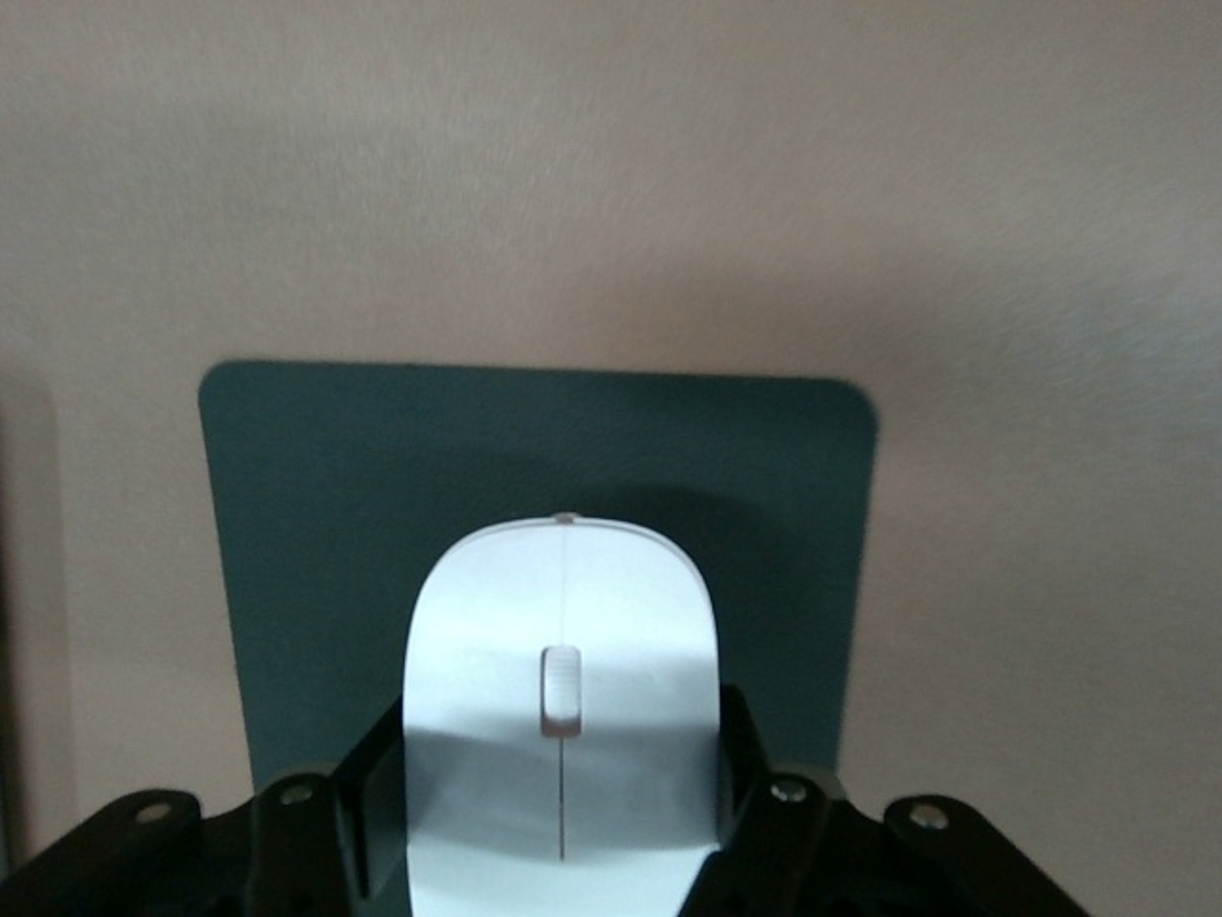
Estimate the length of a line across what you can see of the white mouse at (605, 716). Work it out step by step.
Physical size ≈ 5.4 cm
Endpoints: (403, 716), (718, 716)
Size in pixels = 718 - 403 = 315 px
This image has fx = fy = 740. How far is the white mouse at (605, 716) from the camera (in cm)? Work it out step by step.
Distance from the camera = focal length · physical size / size in pixels = 740 · 5.4 / 315 = 12.7 cm
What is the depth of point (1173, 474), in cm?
16.5
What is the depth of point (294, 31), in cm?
15.8
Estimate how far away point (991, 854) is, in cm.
9.8
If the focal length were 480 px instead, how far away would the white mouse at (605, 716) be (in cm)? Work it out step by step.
Distance from the camera = focal length · physical size / size in pixels = 480 · 5.4 / 315 = 8.2 cm
